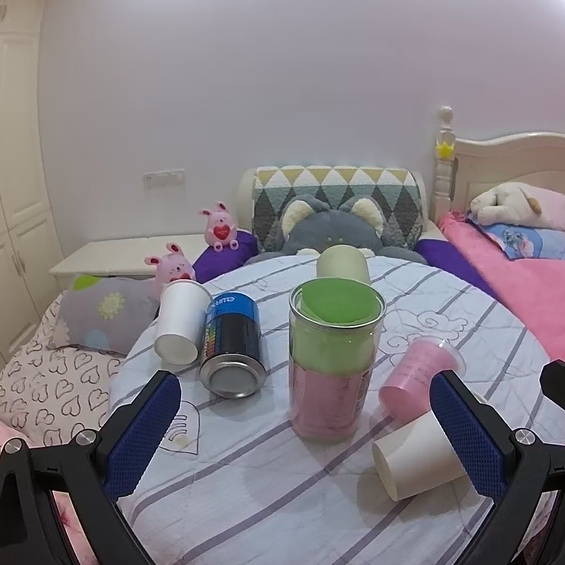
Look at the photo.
**Would swinging the camera left bring the white paper cup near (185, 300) closer to the middle of the image?**
yes

**Suppose the image is mirrored so that its top and bottom trade places. Is the white paper cup then on the left or right side?**
left

